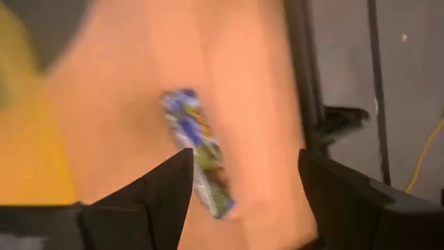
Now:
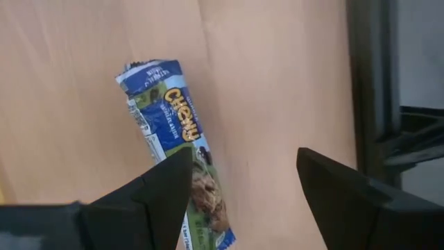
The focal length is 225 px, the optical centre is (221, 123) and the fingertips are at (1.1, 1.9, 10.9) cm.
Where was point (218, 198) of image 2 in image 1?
[225, 175]
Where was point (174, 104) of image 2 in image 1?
[195, 117]
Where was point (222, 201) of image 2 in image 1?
[227, 176]
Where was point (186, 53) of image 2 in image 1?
[197, 83]
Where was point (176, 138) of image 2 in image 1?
[199, 138]
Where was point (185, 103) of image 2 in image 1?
[201, 115]
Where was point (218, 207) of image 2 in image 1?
[226, 180]
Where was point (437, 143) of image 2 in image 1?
[345, 127]
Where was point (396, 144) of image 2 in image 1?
[325, 129]
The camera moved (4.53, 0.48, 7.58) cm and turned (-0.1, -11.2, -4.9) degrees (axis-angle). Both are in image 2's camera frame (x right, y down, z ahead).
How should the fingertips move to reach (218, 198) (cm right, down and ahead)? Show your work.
Match in image 1: (225, 175)
Lens distortion: small
Without the rotation = (225, 175) rotated by (0.1, 11.2, 4.9) degrees = (265, 178)
Shift in x = 265 − 218 = 47 px
Pixels from centre = 265 − 221 = 44 px
Depth = (focal length × move right − pixels from centre × move ahead) ÷ shift = (225 × 4.53 − 44 × 7.58) ÷ 47 = (1019.25 − 333.52) ÷ 47 = 685.73 ÷ 47 = 14.6 cm
Right of the camera = (x − centre x) × depth ÷ focal length = (218 − 221) × 14.6 ÷ 225 = -0.2 cm
Down from the camera = (y − centre y) × depth ÷ focal length = (198 − 123) × 14.6 ÷ 225 = 4.9 cm
From the fingertips = (right, down, depth) − fingertips = (-0.2, 4.9, 14.6) − (1.1, 1.9, 10.9) = (-1.3, 3.0, 3.7) cm
Would closing now pinch that exact spot? no
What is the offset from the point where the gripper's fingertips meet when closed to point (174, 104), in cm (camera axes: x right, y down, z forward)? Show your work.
Match in image 1: (195, 117)
Lens distortion: small
Without the rotation = (195, 117) rotated by (0.1, 11.2, 4.9) degrees = (240, 116)
Shift in x = 240 − 174 = 66 px
Pixels from centre = 240 − 221 = 19 px
Depth = (focal length × move right − pixels from centre × move ahead) ÷ shift = (225 × 4.53 − 19 × 7.58) ÷ 66 = (1019.25 − 144.02) ÷ 66 = 875.23 ÷ 66 = 13.3 cm
Right of the camera = (x − centre x) × depth ÷ focal length = (174 − 221) × 13.3 ÷ 225 = -2.8 cm
Down from the camera = (y − centre y) × depth ÷ focal length = (104 − 123) × 13.3 ÷ 225 = -1.1 cm
From the fingertips = (right, down, depth) − fingertips = (-2.8, -1.1, 13.3) − (1.1, 1.9, 10.9) = (-3.9, -3.0, 2.4) cm
Would closing now pinch that exact spot? no
